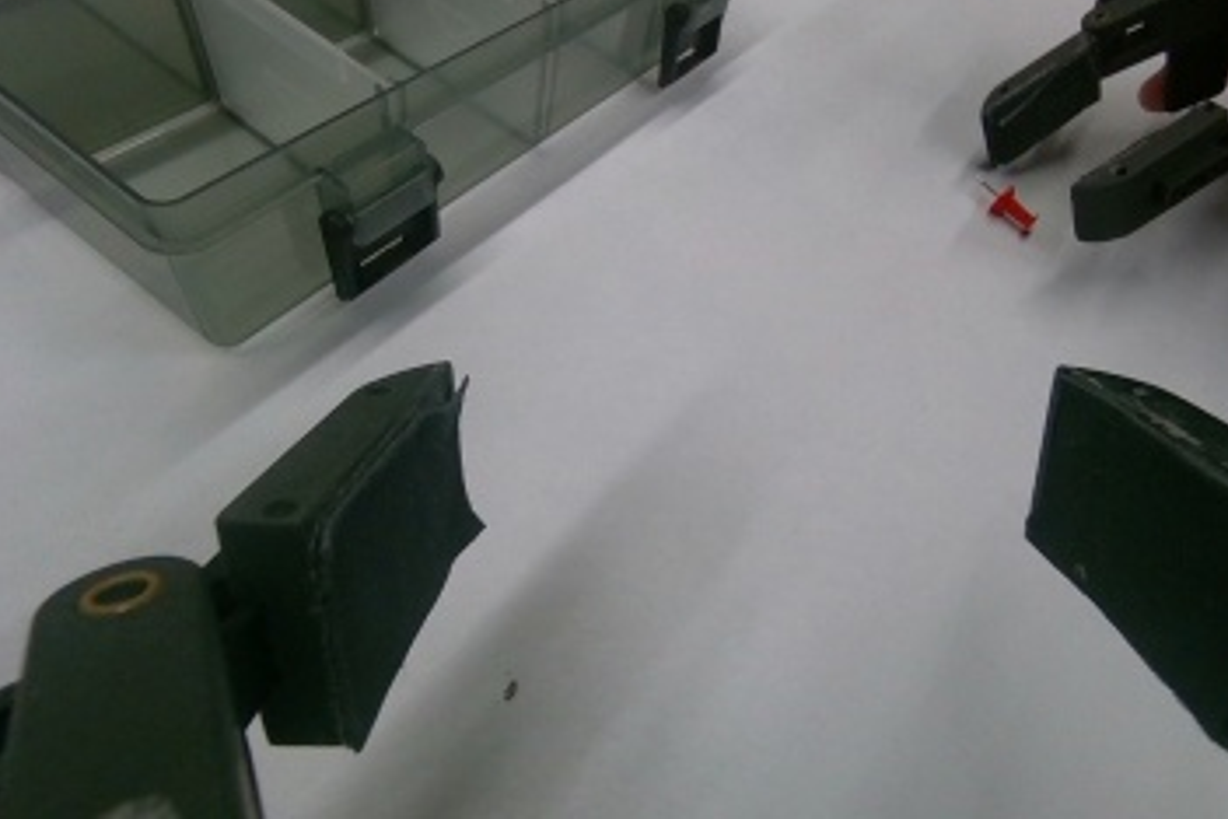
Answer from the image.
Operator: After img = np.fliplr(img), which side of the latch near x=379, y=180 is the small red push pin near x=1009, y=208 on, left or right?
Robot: Left.
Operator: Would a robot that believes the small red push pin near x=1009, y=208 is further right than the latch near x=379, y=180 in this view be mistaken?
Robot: No.
